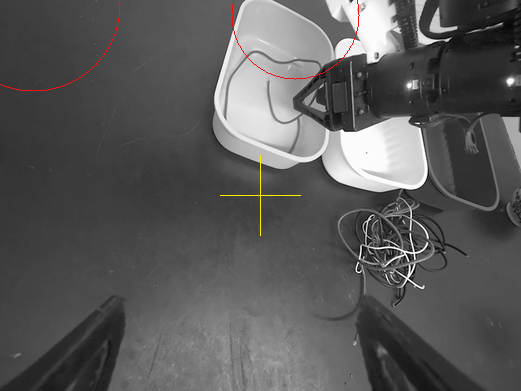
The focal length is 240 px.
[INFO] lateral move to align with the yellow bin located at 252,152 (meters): 0.02 right
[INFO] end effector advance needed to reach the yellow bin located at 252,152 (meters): 0.23
